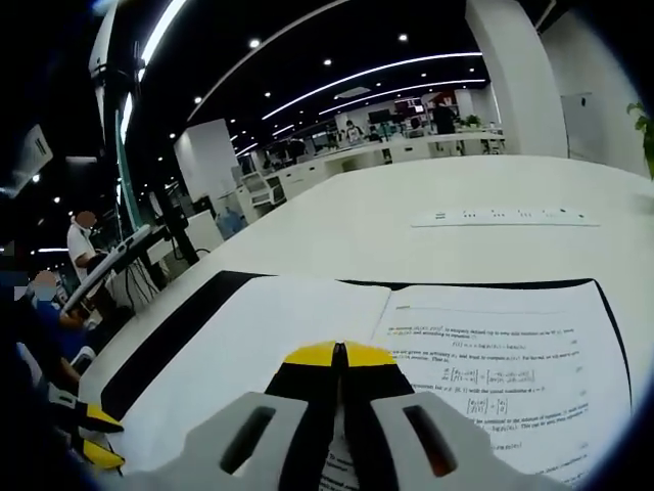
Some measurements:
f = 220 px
### Depth to the spot at (193, 202), please. Give it in centimetres. Answer in JSON.
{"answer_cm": 391.5}

### Depth to the spot at (429, 214), please. Give it in centimetres. Answer in JSON.
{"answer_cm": 28.6}

### Depth to the spot at (339, 228), please. Give it in centimetres. Answer in JSON.
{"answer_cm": 33.4}

### Depth to the spot at (231, 389), please. Give it in centimetres. Answer in JSON.
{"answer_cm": 11.6}

